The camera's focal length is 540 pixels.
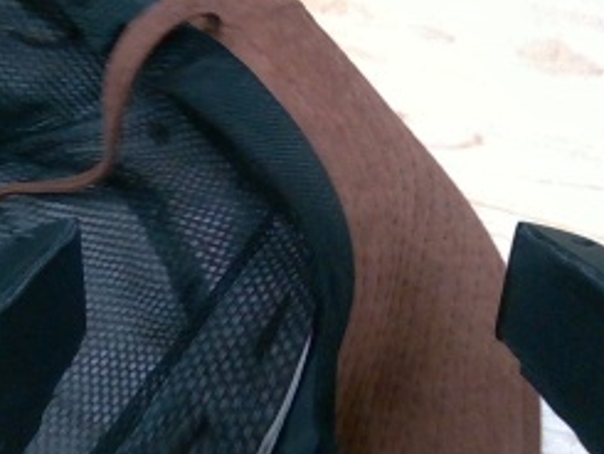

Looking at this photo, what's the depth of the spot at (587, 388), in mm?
80
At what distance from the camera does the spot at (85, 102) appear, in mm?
198
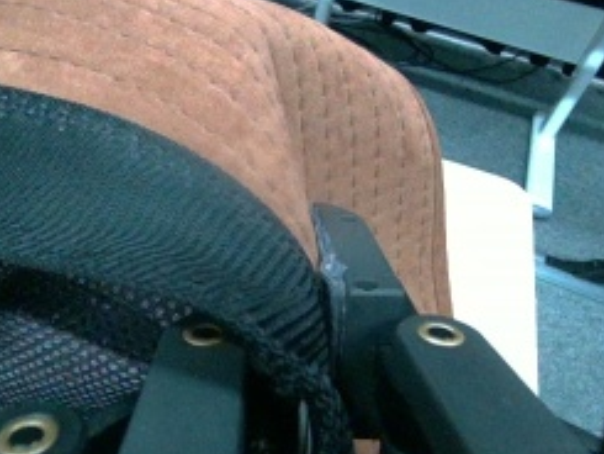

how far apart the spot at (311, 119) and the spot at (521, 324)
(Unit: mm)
283
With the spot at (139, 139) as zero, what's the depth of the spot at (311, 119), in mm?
69
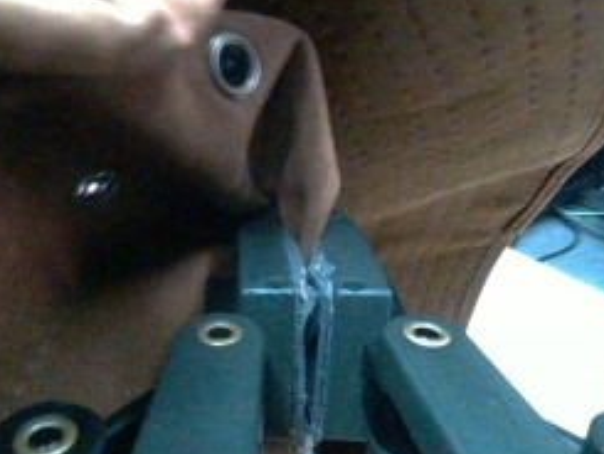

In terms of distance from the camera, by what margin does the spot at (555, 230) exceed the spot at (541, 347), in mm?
1464
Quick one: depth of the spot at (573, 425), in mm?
412
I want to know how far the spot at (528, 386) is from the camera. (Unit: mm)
445
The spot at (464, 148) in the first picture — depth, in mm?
221
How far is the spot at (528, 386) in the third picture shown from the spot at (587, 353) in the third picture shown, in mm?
75
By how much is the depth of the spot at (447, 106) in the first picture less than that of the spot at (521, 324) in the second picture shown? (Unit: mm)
145
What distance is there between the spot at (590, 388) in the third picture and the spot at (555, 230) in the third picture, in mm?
1639
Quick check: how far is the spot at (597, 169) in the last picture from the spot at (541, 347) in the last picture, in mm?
1829
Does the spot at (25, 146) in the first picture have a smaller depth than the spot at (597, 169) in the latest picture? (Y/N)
Y.
